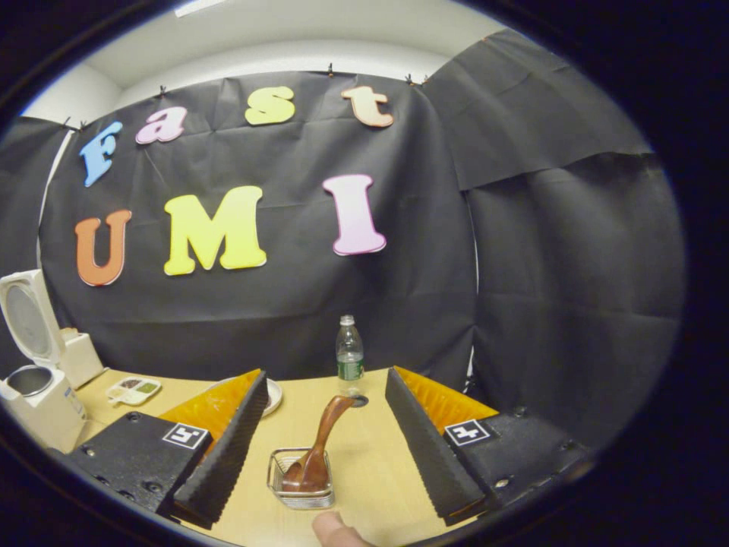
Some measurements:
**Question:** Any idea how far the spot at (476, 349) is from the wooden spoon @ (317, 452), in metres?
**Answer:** 0.805

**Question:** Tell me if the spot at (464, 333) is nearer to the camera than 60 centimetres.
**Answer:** No

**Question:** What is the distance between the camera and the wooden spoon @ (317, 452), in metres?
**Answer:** 0.214

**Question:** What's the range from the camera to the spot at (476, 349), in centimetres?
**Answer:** 84.2

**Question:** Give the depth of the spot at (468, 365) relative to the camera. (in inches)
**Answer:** 34.1

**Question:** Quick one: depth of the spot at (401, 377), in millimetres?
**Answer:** 133

